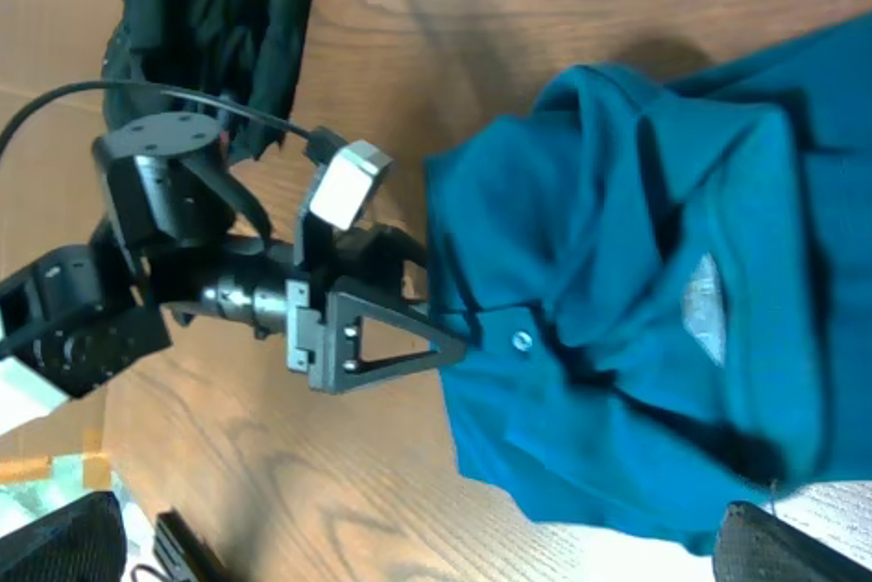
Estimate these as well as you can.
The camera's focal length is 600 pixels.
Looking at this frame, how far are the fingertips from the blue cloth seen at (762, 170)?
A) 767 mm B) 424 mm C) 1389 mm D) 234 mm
D

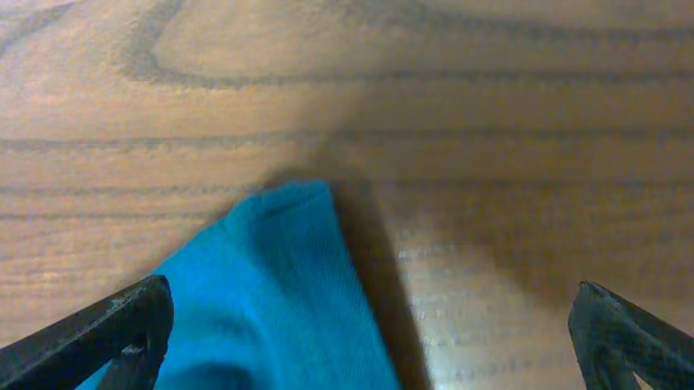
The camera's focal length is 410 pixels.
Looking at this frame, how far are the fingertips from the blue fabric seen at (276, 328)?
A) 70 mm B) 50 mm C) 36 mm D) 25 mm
B

